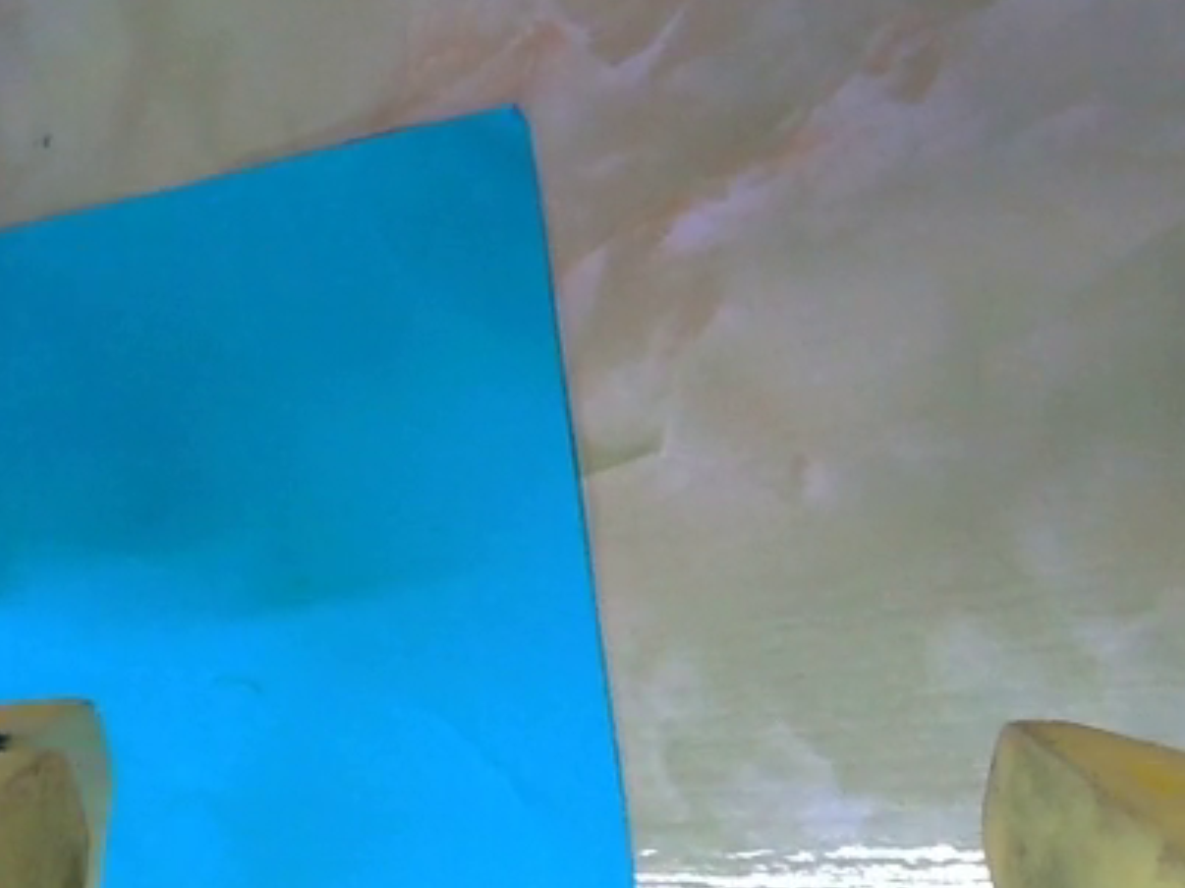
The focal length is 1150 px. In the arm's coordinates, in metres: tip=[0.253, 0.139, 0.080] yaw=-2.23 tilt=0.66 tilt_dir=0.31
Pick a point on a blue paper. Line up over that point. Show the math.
Blue paper: pixel (201, 458)
Spot straight below the gripper: (808, 577)
Error right in the picture ≈ -0.109 m
Error up in the picture ≈ 0.008 m
Picture right, in the arm's axes = (cos(yaw), sin(yaw)) = (cos(-2.23), sin(-2.23)) = (-0.612, -0.790)
Picture up, in the arm's axes = (-sin(yaw), cos(yaw)) = (0.790, -0.612)
Move = error right × picture right + error up × picture up = -0.109 × (-0.612, -0.790) + 0.008 × (0.790, -0.612) = (0.073, 0.081) m
Target = tip + move = (0.253, 0.139) + (0.073, 0.081) = (0.326, 0.220) m
Distance to move = √(0.073² + 0.081²) = 0.109 m
Lined up to begin with (within 0.02 m)? 0.109 ≥ 0.02, so no
